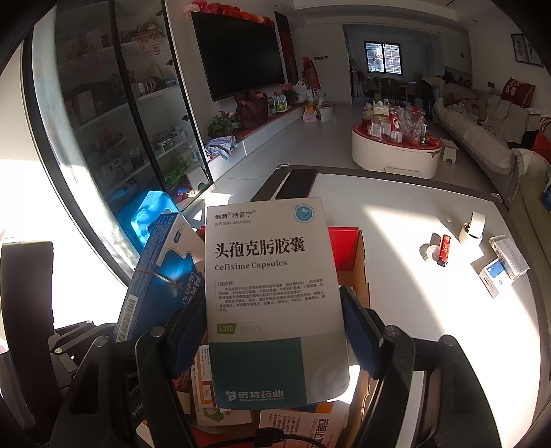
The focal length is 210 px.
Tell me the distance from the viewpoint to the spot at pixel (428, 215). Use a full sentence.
The z-distance from the camera to the spot at pixel (428, 215) is 37.5 centimetres.

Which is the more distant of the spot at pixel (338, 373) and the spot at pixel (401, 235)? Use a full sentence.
For the spot at pixel (338, 373) versus the spot at pixel (401, 235), the deeper object is the spot at pixel (401, 235).

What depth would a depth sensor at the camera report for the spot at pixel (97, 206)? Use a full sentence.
The spot at pixel (97, 206) lies at roughly 67.5 centimetres from the camera.

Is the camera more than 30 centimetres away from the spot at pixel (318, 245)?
no

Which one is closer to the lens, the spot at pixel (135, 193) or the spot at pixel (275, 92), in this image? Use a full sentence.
Looking at the spot at pixel (135, 193) and the spot at pixel (275, 92), the camera sits closer to the spot at pixel (135, 193).

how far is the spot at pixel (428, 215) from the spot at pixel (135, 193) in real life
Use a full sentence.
The straight-line distance between the spot at pixel (135, 193) and the spot at pixel (428, 215) is 150.2 centimetres.

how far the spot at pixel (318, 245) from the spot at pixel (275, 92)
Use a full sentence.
distance from the spot at pixel (318, 245) to the spot at pixel (275, 92) is roughly 348.6 centimetres

